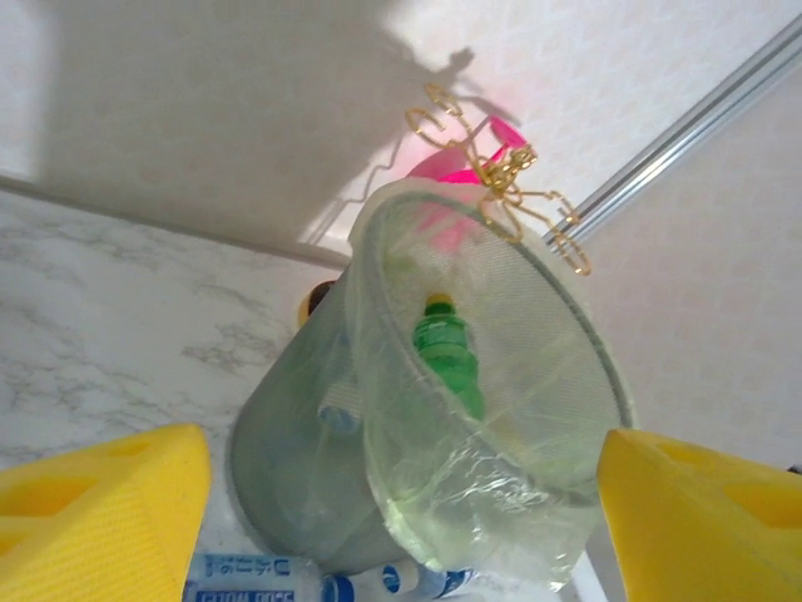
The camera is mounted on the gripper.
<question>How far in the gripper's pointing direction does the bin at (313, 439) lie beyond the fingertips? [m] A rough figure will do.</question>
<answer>It's 0.19 meters.</answer>
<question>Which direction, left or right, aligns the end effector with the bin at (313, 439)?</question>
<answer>The bin at (313, 439)? left.</answer>
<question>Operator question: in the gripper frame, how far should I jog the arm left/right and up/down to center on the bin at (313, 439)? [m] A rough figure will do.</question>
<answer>Shift 0.07 meters to the left and 0.19 meters down.</answer>
